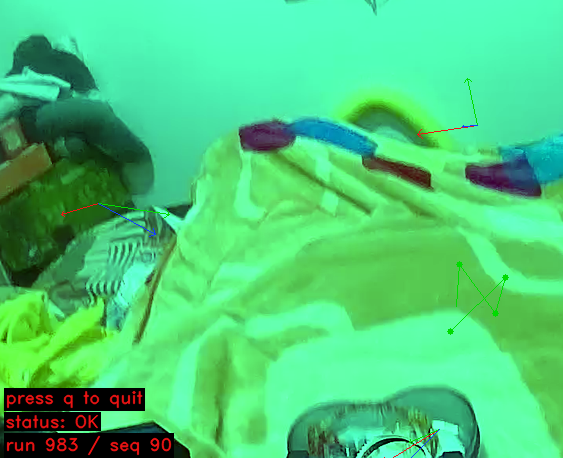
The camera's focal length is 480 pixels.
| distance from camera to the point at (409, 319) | 0.34 m |
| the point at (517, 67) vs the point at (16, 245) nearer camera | The point at (517, 67) |
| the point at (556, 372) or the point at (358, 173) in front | The point at (556, 372) |
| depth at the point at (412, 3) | 1.26 m |
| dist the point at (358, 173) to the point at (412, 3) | 0.87 m |
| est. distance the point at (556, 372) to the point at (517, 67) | 1.23 m |
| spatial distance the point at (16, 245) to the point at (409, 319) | 1.74 m |
